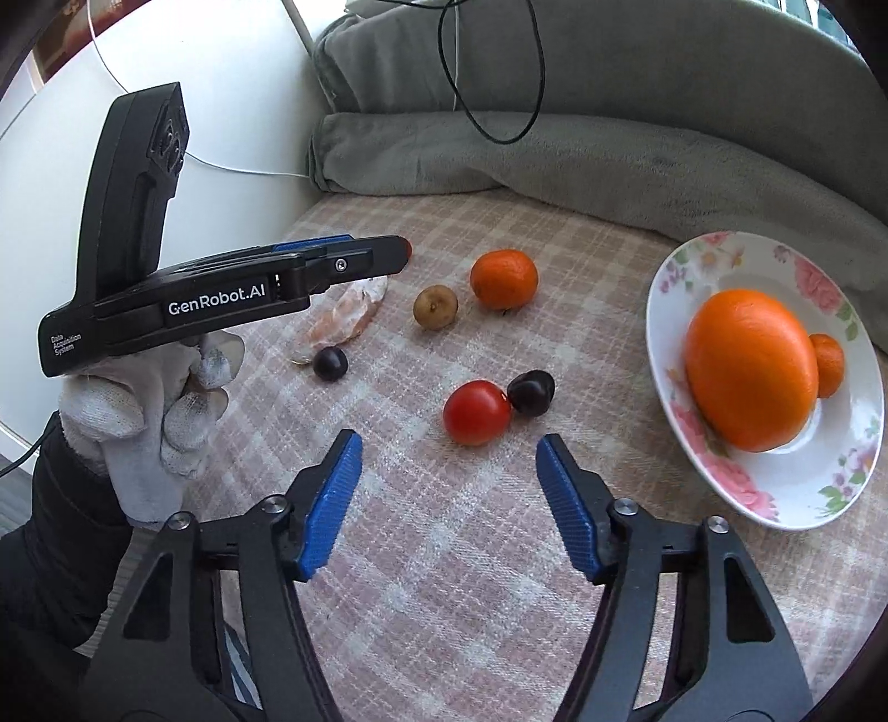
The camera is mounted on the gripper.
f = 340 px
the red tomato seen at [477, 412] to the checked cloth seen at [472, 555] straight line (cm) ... 6.9
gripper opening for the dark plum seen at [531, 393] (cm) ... 2.5
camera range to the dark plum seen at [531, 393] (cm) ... 15.9
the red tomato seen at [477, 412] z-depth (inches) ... 6.1
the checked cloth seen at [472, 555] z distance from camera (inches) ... 5.5
